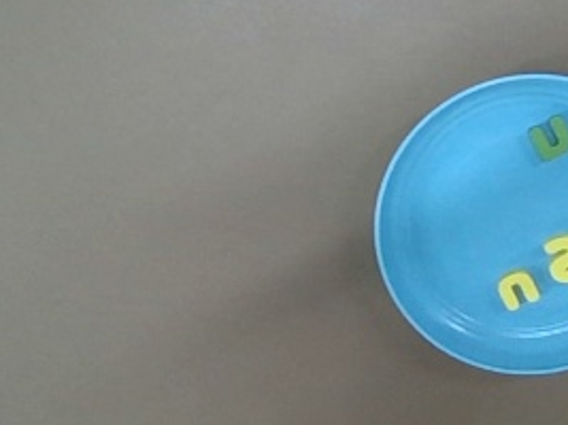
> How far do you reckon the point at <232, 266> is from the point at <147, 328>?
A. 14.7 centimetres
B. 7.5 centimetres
B.
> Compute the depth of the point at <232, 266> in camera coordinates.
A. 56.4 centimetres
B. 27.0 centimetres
A.
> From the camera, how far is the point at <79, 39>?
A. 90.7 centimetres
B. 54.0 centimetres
B.
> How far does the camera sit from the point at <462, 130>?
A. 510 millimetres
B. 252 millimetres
A.
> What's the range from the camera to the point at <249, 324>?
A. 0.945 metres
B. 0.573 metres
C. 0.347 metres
B.
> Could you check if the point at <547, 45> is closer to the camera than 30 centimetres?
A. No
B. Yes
A.
